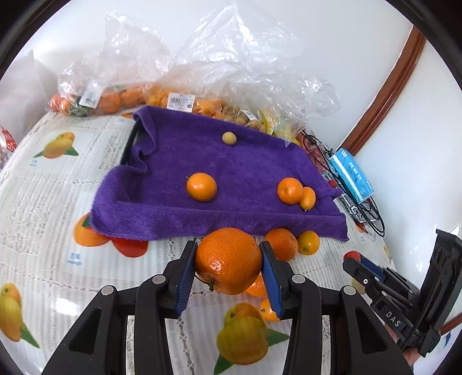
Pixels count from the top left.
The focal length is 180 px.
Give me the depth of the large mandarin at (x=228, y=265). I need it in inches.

3.6 inches

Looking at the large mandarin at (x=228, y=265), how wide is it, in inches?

1.6 inches

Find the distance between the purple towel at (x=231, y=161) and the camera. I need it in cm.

28.3 centimetres

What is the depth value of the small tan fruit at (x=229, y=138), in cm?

30.3 centimetres

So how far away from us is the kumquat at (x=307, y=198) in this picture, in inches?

10.4 inches

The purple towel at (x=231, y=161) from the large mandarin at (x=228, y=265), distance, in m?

0.215 metres

